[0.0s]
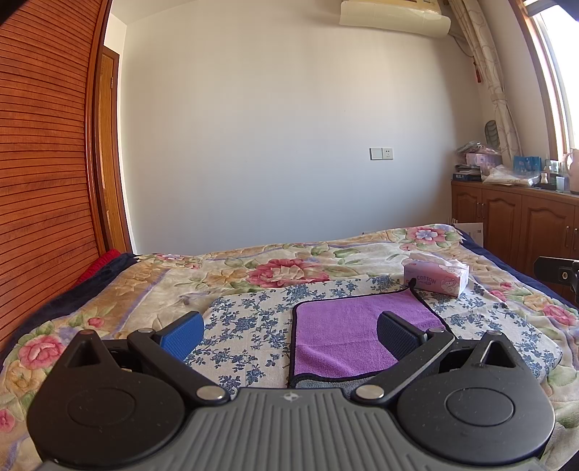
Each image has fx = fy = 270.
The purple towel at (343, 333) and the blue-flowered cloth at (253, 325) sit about 18.8 cm from each other.
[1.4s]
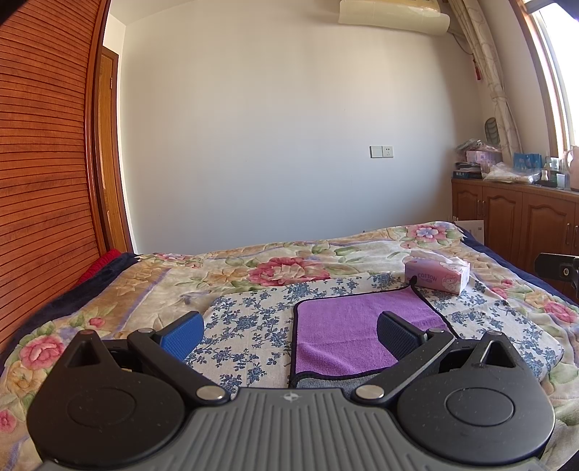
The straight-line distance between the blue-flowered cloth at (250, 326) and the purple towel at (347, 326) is 19.7 cm.
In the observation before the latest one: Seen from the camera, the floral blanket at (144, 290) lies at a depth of 73.5 cm.
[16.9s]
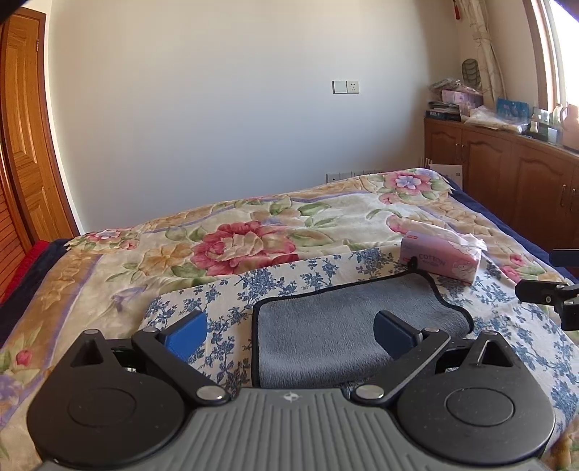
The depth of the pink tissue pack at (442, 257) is 42.9 cm.
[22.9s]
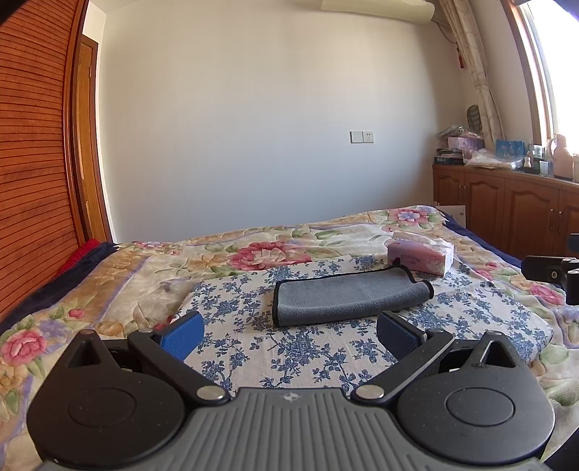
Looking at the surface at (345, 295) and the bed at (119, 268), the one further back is the bed at (119, 268).
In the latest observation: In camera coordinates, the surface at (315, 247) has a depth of 91.1 cm.
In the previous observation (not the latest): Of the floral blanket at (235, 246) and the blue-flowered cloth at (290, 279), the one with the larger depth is the floral blanket.
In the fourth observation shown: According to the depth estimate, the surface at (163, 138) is 162.3 cm from the camera.
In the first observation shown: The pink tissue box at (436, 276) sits 57.4 cm from the camera.
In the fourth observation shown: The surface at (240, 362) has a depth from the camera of 36.7 cm.
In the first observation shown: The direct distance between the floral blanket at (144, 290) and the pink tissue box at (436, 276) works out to 81.4 cm.
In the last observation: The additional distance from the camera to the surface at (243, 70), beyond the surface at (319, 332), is 110.4 cm.
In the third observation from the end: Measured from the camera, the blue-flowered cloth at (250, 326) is 53.4 cm away.
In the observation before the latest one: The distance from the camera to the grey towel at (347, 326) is 36.7 cm.
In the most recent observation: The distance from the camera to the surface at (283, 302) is 51.5 cm.
